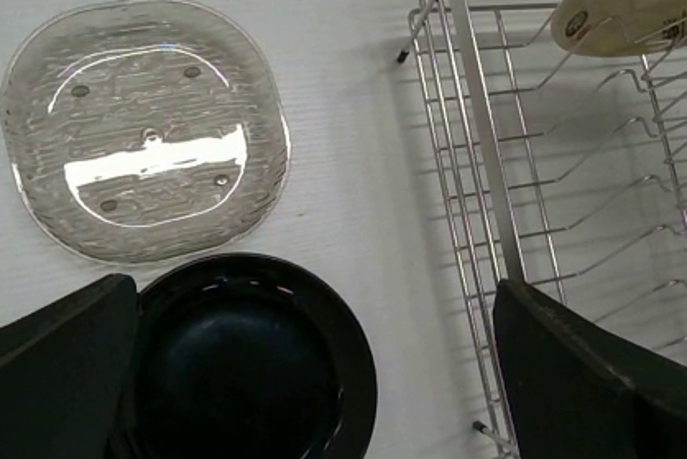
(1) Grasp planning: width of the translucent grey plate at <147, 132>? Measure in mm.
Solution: Maybe 150 millimetres.
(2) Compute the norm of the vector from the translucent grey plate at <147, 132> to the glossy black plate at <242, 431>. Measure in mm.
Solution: About 172 millimetres apart.
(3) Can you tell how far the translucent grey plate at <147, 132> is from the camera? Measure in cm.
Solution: Close to 36.1 centimetres.
